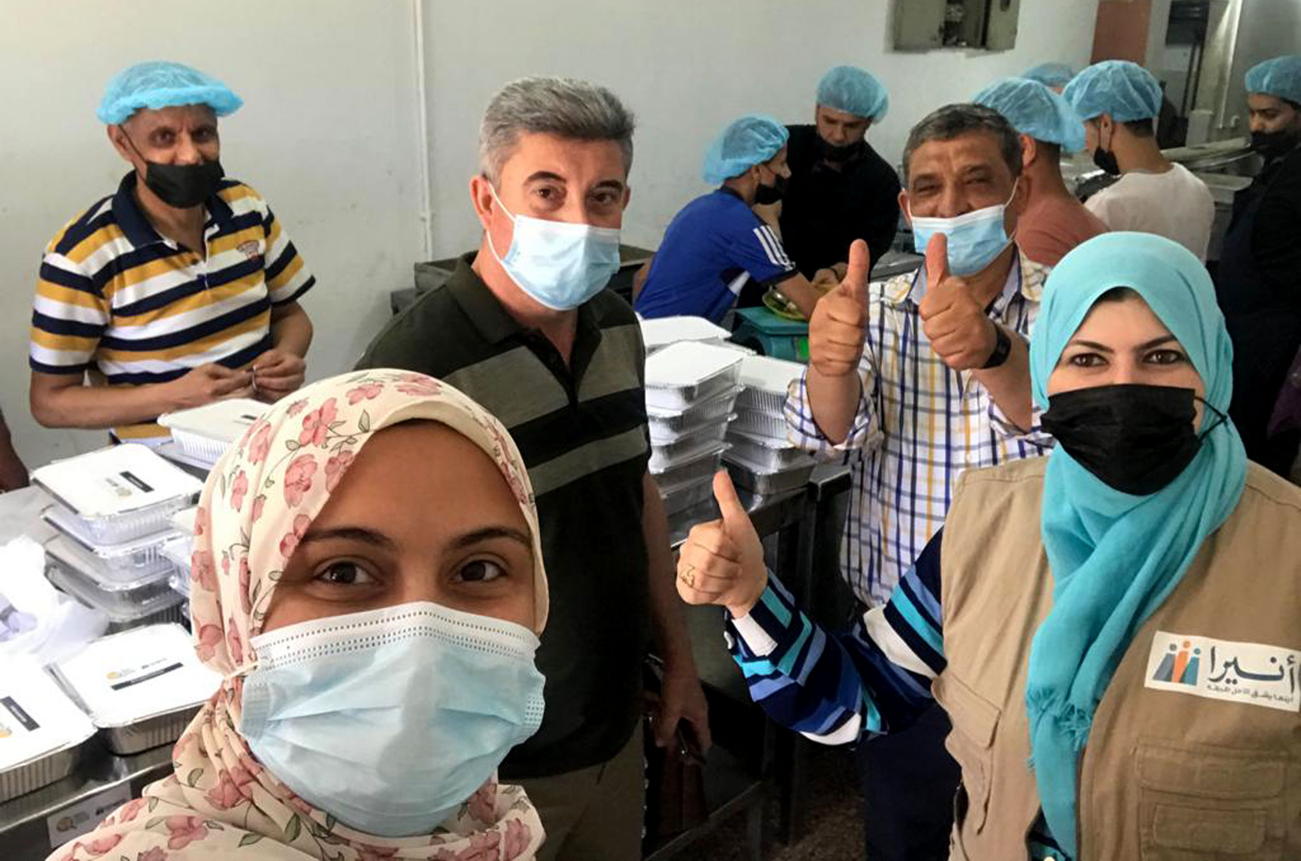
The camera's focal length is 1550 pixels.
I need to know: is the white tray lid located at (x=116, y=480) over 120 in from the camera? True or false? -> False
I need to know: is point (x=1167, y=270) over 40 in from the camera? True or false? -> True
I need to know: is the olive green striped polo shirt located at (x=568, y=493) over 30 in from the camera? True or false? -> True
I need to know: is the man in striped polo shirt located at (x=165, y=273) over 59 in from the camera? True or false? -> True
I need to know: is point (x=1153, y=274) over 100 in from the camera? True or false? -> False
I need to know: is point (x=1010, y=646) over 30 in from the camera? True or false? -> True
